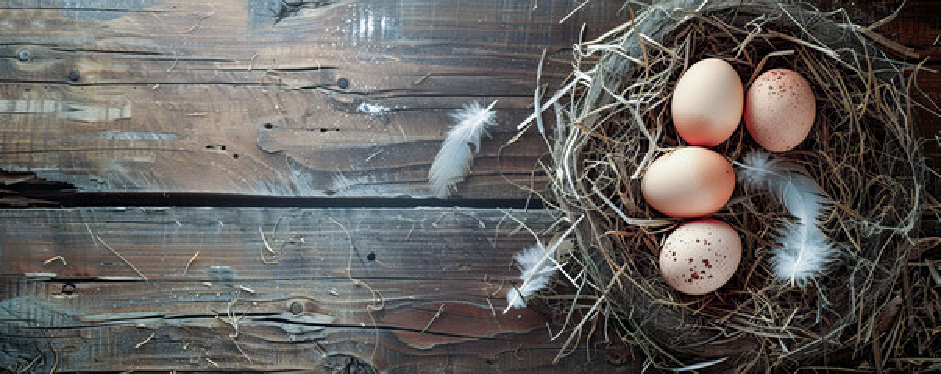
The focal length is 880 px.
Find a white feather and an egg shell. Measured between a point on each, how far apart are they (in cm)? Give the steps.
White feather: at (799, 204), depth: about 54.7 cm
Egg shell: at (688, 183), depth: about 51.6 cm
Offset across the image: about 7.8 cm
Depth offset = 54.7 - 51.6 = 3.1 cm
Distance = sqrt(offset across the image^2 + depth offset^2) = sqrt(7.8^2 + 3.1^2) = 8.4 cm
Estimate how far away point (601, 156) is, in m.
0.55
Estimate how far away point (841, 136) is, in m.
0.55
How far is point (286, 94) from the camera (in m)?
0.58
